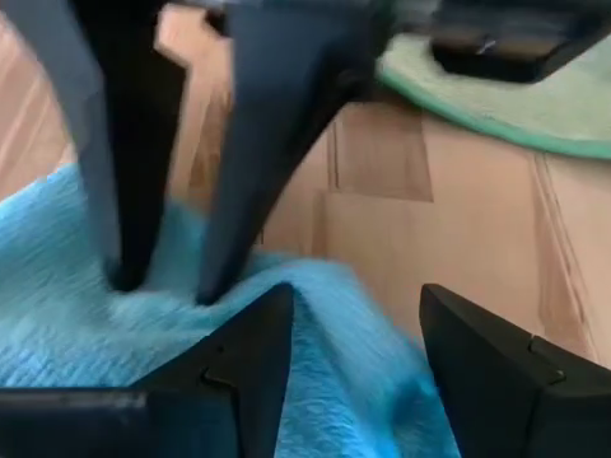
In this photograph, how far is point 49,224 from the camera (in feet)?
0.414

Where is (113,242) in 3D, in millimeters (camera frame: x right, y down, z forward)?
(-51, 4, 112)

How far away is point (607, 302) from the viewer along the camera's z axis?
0.135m

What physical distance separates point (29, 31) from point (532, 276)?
15.9cm

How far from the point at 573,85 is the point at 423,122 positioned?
0.265 ft

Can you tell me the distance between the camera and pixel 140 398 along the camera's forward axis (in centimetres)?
3.4

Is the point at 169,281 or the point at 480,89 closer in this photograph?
the point at 169,281

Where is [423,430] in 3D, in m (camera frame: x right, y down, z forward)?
(0.031, 0.053, 0.106)

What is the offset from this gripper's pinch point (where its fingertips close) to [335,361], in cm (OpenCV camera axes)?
(-0.7, 1.6, 0.1)

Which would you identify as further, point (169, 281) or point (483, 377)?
point (169, 281)

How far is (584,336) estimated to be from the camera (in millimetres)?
128

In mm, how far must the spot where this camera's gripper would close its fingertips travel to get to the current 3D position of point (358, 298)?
8

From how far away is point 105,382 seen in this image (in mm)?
106

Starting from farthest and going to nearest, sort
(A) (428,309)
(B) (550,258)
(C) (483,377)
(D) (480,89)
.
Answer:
1. (D) (480,89)
2. (B) (550,258)
3. (A) (428,309)
4. (C) (483,377)

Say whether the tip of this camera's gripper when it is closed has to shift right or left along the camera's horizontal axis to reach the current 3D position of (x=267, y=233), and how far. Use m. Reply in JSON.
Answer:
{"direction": "left", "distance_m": 0.028}

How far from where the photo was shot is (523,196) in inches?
6.18

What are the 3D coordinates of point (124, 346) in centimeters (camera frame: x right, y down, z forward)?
(-4.8, 3.1, 11.1)

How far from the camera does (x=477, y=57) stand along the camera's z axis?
0.357 ft

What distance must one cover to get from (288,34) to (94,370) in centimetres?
9.5

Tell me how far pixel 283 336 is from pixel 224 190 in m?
0.037

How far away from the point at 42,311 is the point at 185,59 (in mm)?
118

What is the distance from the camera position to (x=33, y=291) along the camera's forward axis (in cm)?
12.0

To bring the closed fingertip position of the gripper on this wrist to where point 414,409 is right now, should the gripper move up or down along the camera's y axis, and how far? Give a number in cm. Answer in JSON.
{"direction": "down", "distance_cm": 2.8}

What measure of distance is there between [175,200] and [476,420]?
0.366 feet

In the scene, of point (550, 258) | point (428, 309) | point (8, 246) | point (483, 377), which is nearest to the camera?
point (483, 377)

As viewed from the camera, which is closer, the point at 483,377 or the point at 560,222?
the point at 483,377

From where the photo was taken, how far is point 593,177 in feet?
0.546
